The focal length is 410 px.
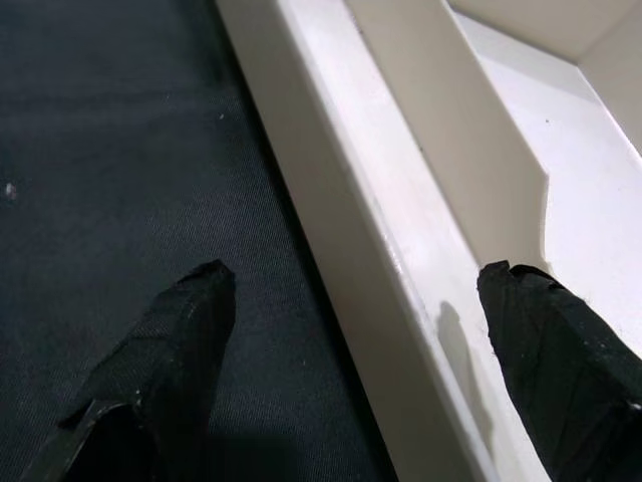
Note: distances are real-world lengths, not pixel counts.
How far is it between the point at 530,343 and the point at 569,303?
10 mm

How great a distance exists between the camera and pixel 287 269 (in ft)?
0.482

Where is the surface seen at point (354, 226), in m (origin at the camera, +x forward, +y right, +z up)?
(0.089, 0.007, 0.002)

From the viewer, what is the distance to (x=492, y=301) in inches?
3.43

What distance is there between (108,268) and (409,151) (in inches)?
5.08

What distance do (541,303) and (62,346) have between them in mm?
122

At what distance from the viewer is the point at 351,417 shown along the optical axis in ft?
0.422

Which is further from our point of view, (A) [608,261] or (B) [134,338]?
(A) [608,261]

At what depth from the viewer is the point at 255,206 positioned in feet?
0.508

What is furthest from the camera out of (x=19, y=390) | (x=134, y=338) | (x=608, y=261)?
(x=608, y=261)

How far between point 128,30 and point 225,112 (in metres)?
0.058

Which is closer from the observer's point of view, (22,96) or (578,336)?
(578,336)

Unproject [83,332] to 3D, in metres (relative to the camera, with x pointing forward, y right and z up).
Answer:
(0.116, -0.070, -0.028)

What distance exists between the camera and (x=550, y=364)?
0.070 meters

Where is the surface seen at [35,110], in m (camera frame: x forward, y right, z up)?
(0.144, -0.104, 0.046)

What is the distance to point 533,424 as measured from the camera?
0.075 m

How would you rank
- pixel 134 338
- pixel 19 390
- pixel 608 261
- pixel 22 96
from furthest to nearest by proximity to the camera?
pixel 608 261, pixel 22 96, pixel 19 390, pixel 134 338

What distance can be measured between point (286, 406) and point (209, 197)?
0.259ft

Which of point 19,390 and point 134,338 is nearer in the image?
point 134,338

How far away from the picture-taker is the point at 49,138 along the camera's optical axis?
0.465 ft

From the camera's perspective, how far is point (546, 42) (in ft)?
0.906

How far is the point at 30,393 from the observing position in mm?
105

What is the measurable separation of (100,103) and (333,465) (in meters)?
0.154
